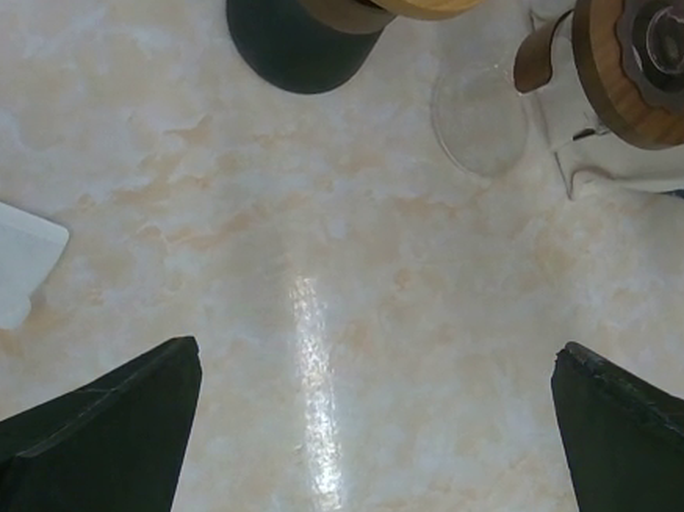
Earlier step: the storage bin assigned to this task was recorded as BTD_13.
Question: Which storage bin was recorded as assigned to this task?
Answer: The assigned storage bin was recorded as BTD_13.

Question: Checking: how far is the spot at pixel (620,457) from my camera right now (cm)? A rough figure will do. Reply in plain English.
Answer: The spot at pixel (620,457) lies at roughly 10 cm from the camera.

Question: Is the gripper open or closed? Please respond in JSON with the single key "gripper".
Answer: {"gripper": "open"}

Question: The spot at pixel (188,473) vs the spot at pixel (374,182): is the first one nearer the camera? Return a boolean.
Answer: True

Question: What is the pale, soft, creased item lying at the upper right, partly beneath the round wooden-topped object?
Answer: A piece of cloth

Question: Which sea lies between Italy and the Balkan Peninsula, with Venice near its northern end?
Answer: The Adriatic Sea lies between Italy and the Balkan Peninsula.

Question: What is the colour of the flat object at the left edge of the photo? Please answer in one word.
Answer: White

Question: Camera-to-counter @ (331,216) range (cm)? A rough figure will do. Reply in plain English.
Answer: The depth of the counter @ (331,216) is 38 cm.

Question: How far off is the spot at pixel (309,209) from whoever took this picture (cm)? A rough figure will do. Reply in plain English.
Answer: Along the camera's viewing axis, the spot at pixel (309,209) is 38 cm out.

